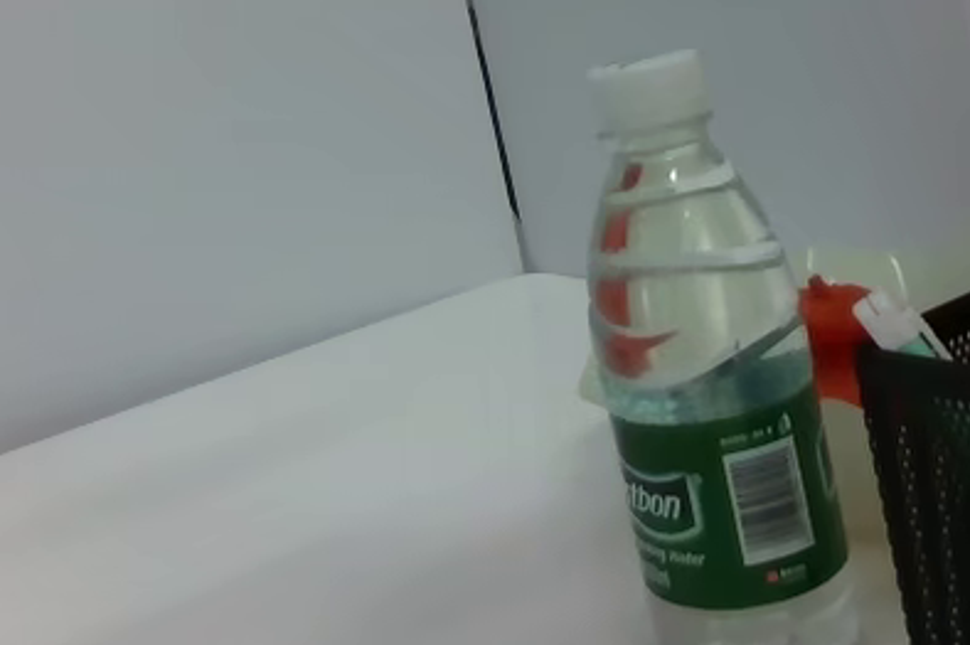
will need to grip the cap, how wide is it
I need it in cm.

1.9 centimeters

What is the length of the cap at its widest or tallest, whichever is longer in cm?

3.0 centimeters

